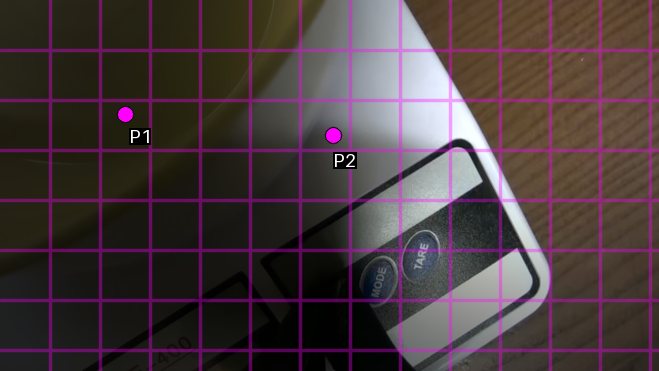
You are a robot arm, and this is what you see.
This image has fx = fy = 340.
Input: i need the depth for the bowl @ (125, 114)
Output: 0.072 metres.
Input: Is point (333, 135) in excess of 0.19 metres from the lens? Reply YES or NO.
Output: NO.
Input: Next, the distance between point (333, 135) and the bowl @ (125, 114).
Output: 0.049 metres.
